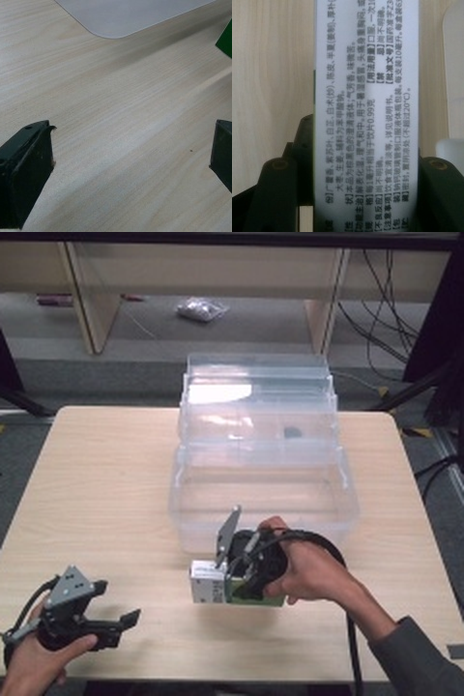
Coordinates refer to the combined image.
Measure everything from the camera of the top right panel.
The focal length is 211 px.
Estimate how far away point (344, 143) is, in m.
0.064
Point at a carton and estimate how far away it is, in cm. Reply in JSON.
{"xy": [365, 116], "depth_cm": 6.4}
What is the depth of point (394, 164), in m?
0.066
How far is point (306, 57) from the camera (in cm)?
18.2
